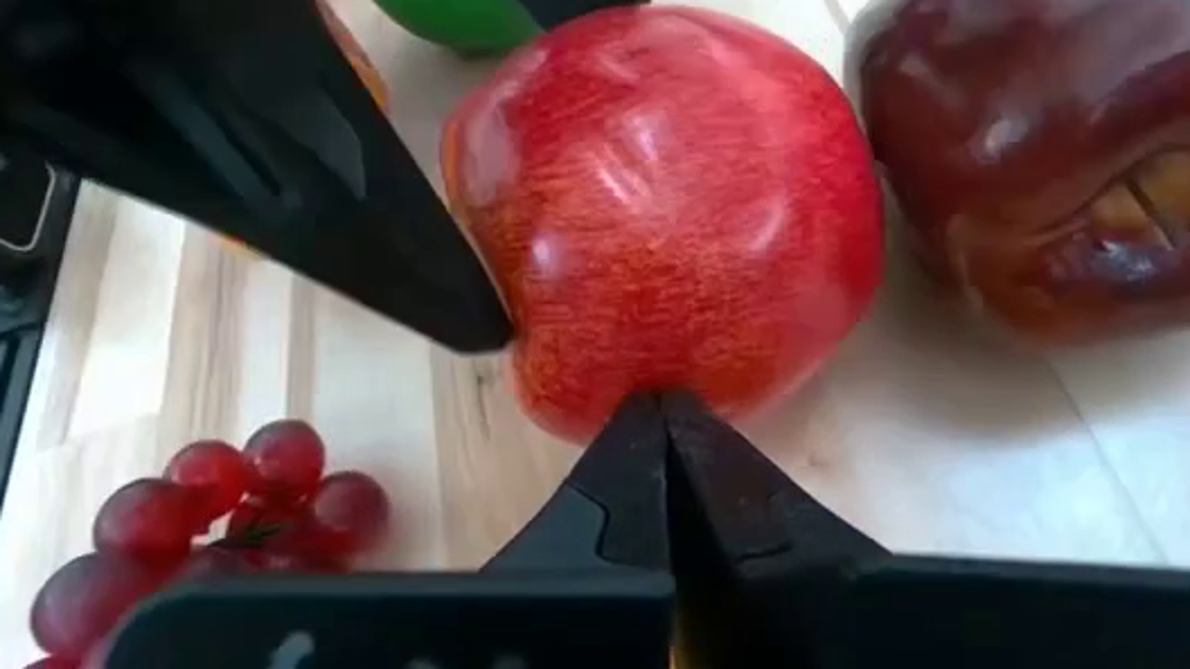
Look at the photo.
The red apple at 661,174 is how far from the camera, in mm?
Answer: 107 mm
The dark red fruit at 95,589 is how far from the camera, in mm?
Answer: 131 mm
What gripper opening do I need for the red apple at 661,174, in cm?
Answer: 6.4 cm
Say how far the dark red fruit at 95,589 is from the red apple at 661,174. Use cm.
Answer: 12.4 cm
